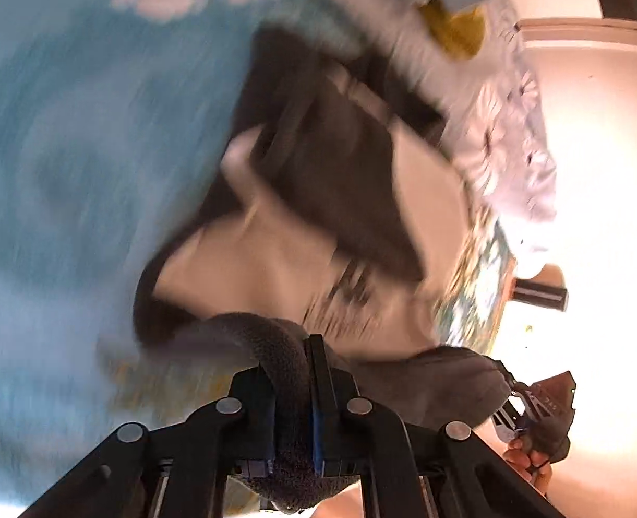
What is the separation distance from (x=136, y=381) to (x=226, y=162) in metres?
0.190

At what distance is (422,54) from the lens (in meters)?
0.359

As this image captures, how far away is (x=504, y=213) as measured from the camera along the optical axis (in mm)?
682

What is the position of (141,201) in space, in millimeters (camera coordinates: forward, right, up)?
(200, -125, 40)

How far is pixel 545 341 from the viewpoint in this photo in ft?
5.066

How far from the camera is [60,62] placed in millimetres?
135

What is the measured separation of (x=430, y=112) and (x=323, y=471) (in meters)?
0.442

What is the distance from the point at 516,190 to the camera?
0.672m

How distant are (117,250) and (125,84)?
0.122 m

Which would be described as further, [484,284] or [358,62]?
[484,284]

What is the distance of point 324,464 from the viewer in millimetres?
66

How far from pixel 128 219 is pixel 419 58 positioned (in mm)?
405

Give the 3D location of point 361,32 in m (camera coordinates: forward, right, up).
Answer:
(0.317, 0.060, 0.274)

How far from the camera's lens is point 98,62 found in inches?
6.12

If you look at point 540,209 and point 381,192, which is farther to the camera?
point 540,209

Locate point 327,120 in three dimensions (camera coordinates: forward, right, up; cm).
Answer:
(28.7, 1.1, 13.2)

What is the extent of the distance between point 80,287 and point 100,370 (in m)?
0.068

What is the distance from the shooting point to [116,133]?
178 millimetres

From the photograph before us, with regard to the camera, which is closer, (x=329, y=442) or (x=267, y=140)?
(x=329, y=442)

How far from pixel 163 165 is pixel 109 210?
52 mm

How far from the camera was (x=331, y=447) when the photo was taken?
69 millimetres

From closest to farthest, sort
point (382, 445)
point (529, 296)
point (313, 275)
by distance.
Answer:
point (382, 445)
point (313, 275)
point (529, 296)

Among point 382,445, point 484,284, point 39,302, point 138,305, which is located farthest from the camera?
point 484,284
